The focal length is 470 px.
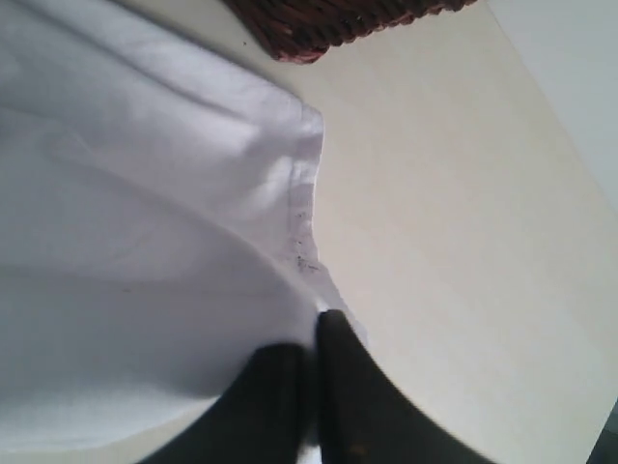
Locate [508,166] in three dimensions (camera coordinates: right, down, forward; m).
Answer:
(0.222, -0.052, 0.527)

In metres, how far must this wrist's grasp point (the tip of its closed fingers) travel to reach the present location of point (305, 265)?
0.271

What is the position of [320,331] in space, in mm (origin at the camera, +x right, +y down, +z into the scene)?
(3, 26, 104)

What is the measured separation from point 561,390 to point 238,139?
501 millimetres

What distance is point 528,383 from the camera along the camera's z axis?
550mm

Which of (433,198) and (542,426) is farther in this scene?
(542,426)

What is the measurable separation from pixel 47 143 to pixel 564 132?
1.791 ft

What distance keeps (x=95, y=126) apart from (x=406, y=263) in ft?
0.977

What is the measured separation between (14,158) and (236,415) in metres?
0.258

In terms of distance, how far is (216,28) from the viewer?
1.200ft

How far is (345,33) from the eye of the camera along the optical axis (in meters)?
0.321

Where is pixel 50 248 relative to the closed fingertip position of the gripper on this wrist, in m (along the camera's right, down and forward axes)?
(-0.142, -0.014, 0.142)

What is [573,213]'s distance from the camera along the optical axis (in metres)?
0.583

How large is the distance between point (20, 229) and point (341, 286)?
0.830 ft

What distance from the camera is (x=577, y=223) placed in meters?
0.588

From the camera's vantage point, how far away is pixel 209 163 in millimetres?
337

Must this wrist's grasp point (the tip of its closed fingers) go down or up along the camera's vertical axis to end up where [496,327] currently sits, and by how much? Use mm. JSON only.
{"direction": "down", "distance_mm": 90}

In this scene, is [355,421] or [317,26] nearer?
[355,421]

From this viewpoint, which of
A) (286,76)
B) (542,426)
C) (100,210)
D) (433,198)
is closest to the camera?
(100,210)

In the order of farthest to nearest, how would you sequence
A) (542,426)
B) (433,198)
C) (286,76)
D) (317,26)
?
(542,426) > (433,198) > (286,76) > (317,26)

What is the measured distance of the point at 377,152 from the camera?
1.445ft

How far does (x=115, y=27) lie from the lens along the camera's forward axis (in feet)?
1.003

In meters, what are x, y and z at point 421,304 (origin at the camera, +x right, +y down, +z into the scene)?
(0.113, 0.089, 0.471)

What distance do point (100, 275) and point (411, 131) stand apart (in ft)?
1.020

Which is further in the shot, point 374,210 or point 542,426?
point 542,426

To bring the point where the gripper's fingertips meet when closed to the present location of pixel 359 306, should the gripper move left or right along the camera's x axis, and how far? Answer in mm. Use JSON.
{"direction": "right", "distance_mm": 46}

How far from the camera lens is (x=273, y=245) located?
367 mm
